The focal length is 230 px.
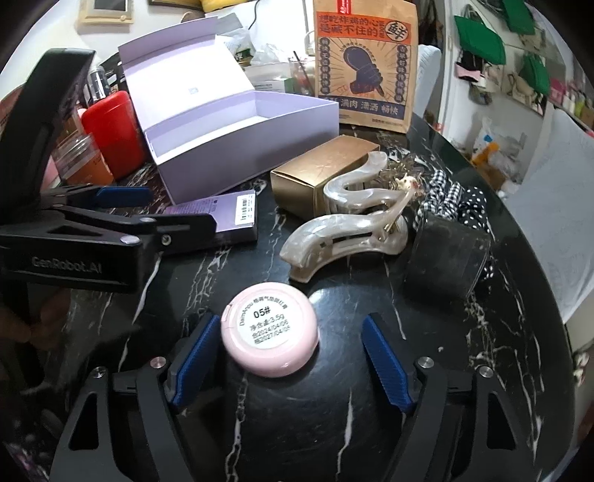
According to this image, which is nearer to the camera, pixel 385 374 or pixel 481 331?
pixel 385 374

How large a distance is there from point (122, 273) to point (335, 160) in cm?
16.1

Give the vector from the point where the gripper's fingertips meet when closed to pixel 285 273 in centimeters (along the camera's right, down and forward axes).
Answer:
(-0.6, -2.3, 2.1)

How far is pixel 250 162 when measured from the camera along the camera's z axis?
21.9cm

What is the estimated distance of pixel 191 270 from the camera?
0.523 feet

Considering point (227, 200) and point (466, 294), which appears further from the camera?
point (227, 200)

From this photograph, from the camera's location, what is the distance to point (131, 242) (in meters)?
0.063

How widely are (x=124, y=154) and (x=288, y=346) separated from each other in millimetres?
398

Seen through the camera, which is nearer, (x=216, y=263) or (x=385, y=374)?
(x=385, y=374)

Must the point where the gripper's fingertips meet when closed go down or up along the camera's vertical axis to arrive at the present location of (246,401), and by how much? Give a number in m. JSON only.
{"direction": "down", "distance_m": 0.041}

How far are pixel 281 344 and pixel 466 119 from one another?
225.7 cm

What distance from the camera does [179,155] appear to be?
6.68 inches

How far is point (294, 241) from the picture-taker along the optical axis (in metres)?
0.131

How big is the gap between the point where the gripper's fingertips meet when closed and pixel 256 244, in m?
0.065

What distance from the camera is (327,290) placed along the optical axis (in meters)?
0.139

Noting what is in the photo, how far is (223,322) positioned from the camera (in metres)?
0.110

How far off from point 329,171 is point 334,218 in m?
0.045

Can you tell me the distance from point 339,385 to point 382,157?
16.3 centimetres

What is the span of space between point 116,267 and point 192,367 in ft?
0.153

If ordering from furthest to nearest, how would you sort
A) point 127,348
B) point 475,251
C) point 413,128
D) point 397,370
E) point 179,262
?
point 413,128
point 179,262
point 127,348
point 475,251
point 397,370

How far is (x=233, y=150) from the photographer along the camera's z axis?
7.85 inches

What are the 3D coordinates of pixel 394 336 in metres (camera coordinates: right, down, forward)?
(0.045, 0.036, 0.088)

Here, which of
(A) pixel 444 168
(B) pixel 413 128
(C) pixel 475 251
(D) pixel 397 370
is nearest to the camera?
(D) pixel 397 370

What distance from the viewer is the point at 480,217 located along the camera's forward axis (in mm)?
132

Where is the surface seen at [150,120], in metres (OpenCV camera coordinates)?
(-0.241, -0.226, 0.284)

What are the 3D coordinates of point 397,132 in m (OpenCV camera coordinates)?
(0.166, -0.192, 0.300)

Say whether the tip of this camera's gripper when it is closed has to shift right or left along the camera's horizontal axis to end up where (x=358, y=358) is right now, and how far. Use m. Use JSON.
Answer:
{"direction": "right", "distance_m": 0.034}
